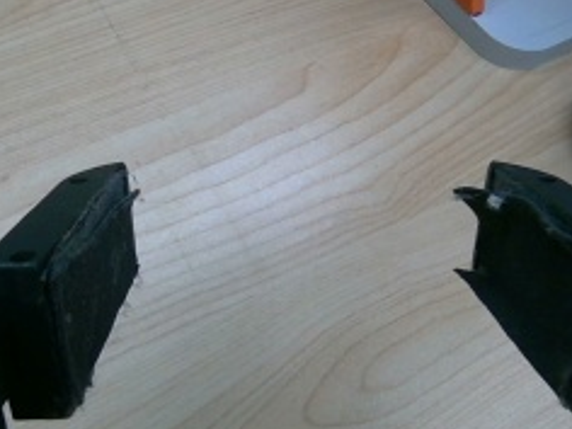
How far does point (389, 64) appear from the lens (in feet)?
0.796

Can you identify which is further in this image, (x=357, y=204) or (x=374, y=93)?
(x=374, y=93)

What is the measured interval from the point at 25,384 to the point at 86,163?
0.142m

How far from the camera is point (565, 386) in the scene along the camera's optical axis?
8.5cm

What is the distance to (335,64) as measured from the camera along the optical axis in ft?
0.787

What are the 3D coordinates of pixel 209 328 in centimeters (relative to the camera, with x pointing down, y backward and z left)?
(3.8, -17.7, 2.6)

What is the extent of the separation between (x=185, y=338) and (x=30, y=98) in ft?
0.404

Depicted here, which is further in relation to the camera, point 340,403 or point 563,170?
point 563,170

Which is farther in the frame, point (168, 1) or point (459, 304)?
point (168, 1)

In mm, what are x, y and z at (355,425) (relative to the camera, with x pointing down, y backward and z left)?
(67, -167, -22)

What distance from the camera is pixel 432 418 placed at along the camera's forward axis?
17.0cm

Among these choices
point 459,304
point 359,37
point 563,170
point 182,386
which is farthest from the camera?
point 359,37

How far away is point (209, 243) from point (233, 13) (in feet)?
0.399

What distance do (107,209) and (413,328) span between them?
12.5 centimetres

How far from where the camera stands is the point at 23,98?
0.708 feet

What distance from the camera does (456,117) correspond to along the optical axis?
0.231m

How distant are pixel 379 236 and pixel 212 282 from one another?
65 mm

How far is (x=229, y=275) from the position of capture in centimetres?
18.7

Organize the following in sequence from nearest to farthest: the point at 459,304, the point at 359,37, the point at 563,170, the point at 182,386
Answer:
the point at 182,386 < the point at 459,304 < the point at 563,170 < the point at 359,37

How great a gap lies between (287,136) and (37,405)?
15.9 cm

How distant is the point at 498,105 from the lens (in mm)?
237

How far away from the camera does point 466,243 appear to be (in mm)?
202

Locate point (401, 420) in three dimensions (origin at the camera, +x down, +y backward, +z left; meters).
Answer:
(0.066, -0.169, -0.037)
